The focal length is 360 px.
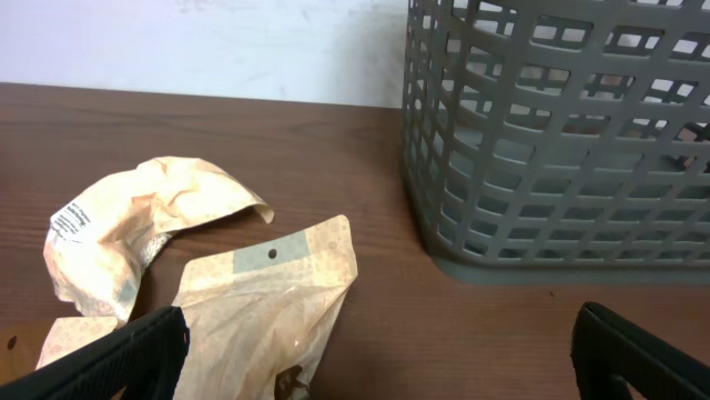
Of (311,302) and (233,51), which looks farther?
(233,51)

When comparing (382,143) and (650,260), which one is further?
(382,143)

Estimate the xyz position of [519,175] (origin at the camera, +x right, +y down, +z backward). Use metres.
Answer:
(0.098, -0.016, -0.219)

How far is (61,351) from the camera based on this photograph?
0.193 meters

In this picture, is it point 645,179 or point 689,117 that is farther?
point 645,179

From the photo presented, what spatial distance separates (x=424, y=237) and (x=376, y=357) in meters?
0.125

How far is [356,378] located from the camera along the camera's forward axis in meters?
0.242

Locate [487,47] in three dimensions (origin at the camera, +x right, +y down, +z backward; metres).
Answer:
(0.067, -0.080, -0.187)

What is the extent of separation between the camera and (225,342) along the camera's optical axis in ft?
0.709

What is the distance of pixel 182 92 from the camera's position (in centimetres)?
57.8

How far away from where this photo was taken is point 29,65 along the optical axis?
1.764 feet

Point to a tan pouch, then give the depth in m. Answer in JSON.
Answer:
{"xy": [266, 306], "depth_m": 0.224}

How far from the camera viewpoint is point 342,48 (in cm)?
55.2

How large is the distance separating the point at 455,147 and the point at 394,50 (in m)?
0.377

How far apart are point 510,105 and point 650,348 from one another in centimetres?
15.2

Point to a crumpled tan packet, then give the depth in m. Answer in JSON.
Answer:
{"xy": [132, 222], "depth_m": 0.272}

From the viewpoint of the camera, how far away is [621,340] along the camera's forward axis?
7.3 cm

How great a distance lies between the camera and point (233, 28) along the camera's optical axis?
1.724ft

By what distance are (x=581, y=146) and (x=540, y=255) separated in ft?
0.359
